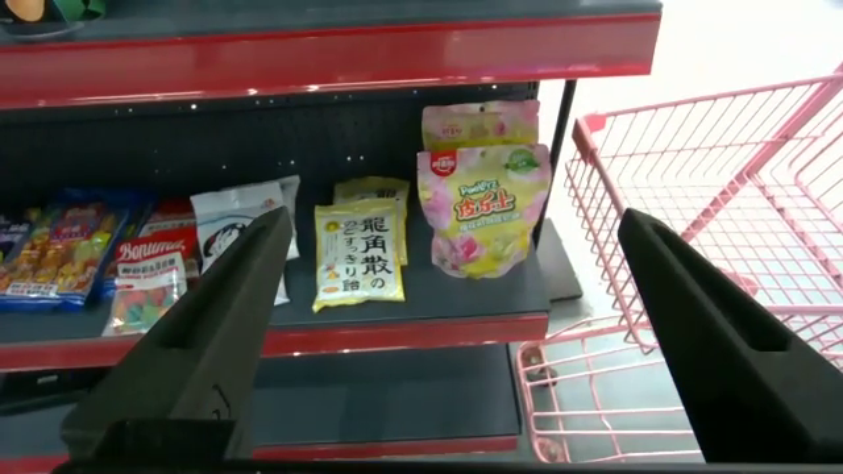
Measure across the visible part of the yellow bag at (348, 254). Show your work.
Actual size ≈ 11.6 cm
Opposite edges: (318, 257), (395, 251)
Size in the image = √((395 - 318)² + (257 - 251)²) = 77 px
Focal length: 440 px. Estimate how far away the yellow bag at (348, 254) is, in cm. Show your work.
Distance = focal length · actual size / size in the image = 440 · 11.6 / 77 = 66.3 cm
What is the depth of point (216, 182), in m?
0.773
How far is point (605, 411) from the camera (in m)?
0.887
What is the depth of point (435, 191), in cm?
55.7
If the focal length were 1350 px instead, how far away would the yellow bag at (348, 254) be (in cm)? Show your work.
Distance = focal length · actual size / size in the image = 1350 · 11.6 / 77 = 203.4 cm
